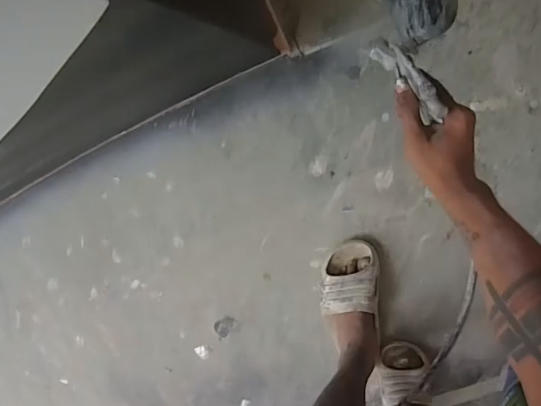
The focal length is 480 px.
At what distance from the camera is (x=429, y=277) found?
2.976ft

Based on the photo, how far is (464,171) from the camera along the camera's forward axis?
1.541ft

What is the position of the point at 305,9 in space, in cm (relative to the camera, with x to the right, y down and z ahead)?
(5.9, -35.4, 82.4)

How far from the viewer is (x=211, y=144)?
92.4 cm

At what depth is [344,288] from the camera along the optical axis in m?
0.886

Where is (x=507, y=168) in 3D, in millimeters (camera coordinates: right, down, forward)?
(452, -64, 832)

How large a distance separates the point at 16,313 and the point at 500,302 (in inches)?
45.15

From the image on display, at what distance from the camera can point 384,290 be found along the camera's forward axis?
3.025 ft

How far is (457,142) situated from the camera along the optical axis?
0.465 metres

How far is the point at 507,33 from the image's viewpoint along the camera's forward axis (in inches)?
30.40

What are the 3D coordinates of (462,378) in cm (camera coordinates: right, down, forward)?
(40.6, 38.4, 92.4)

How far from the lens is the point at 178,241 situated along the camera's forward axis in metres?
0.976

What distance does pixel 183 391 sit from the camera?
3.510 feet

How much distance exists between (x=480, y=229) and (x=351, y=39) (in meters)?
0.511
